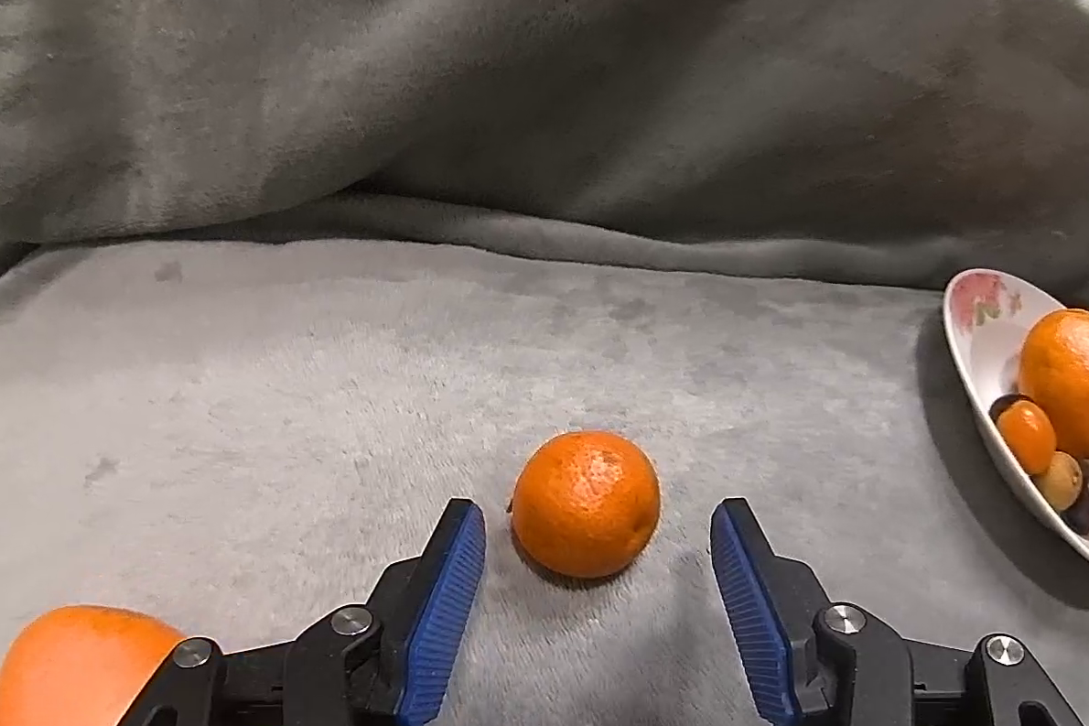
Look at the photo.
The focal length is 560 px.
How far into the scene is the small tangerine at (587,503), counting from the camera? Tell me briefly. From the viewpoint of this photo, the small tangerine at (587,503) is 0.120 m away.
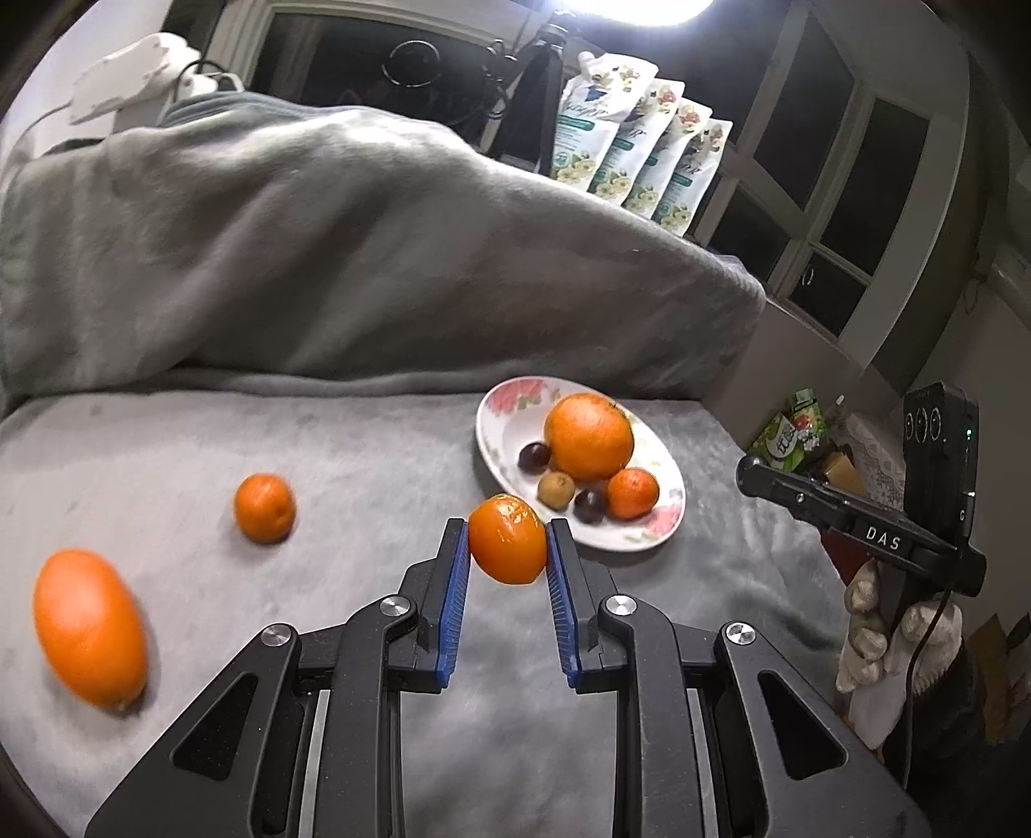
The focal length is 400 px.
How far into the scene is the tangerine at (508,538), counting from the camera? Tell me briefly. From the viewpoint of this photo, the tangerine at (508,538) is 0.109 m away.
